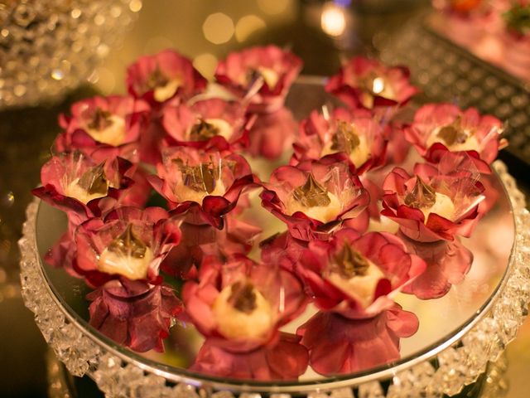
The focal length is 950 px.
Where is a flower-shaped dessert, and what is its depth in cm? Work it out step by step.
Pixel: (357, 271)
Opposite edges: (301, 276), (425, 266)
Size in pixels = √((425 − 301)² + (276 − 266)²) = 124 px
Real size ≈ 5.8 cm
Distance from the camera = focal length × real size / size in pixels = 950 × 5.8 / 124 = 44.4 cm
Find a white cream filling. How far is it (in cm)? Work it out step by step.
Pixel: (241, 318)
Opposite edges: (212, 310), (273, 324)
Size in pixels = √((273 − 212)² + (324 − 310)²) = 63 px
Real size ≈ 2.8 cm
Distance from the camera = focal length × real size / size in pixels = 950 × 2.8 / 63 = 42.2 cm
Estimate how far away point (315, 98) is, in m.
0.602
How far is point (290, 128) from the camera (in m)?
0.580
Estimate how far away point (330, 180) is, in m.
0.488
